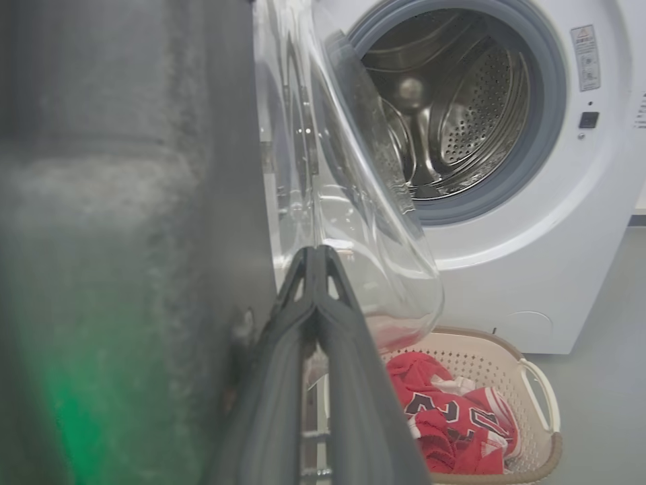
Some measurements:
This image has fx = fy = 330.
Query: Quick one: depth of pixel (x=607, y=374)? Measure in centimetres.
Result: 62.4 centimeters
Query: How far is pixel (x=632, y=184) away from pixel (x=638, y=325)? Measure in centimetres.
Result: 47.9 centimeters
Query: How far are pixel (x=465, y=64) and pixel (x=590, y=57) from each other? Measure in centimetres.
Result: 38.2 centimeters
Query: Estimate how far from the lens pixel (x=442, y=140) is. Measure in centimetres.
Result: 83.4 centimeters
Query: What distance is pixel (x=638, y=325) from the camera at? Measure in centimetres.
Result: 72.0 centimeters
